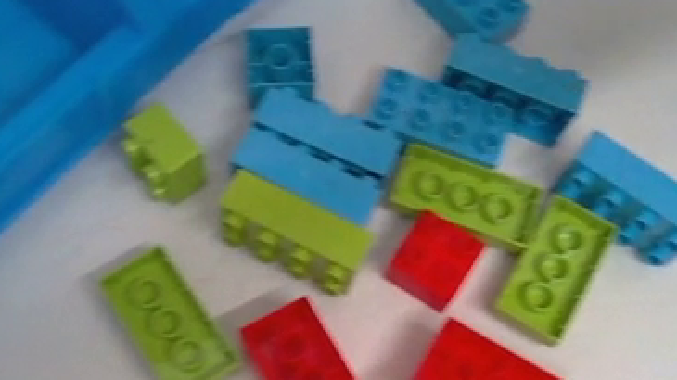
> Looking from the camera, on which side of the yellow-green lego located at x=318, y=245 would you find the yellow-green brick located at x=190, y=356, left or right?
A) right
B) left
B)
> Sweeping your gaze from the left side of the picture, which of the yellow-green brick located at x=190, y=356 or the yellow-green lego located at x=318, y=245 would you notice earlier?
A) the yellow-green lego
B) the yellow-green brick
B)
